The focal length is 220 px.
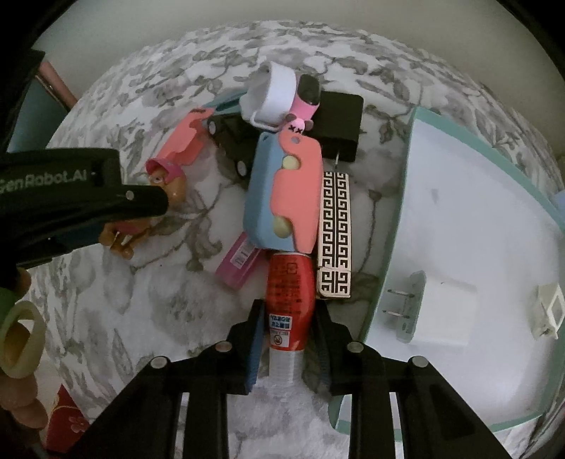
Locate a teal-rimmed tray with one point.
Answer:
[417,120]

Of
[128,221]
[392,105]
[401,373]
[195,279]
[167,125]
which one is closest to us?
[401,373]

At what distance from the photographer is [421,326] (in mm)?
91

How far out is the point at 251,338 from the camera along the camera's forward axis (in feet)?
0.28

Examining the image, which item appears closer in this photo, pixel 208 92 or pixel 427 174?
pixel 427 174

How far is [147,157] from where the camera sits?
17.2 centimetres

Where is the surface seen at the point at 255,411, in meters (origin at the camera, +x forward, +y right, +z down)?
(0.113, -0.021, 0.107)

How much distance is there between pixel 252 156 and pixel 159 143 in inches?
5.11

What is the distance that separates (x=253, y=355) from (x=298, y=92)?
0.15 meters

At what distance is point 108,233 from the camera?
0.11m

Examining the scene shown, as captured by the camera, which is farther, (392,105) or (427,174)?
(392,105)

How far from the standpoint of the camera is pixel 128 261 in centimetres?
14.6

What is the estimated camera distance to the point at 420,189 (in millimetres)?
136

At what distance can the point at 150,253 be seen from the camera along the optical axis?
146mm

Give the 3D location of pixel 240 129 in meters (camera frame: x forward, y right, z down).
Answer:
(0.131, -0.032, -0.082)

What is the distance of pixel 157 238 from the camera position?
0.486 ft

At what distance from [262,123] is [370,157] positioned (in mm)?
85

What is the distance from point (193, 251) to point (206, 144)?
0.314ft
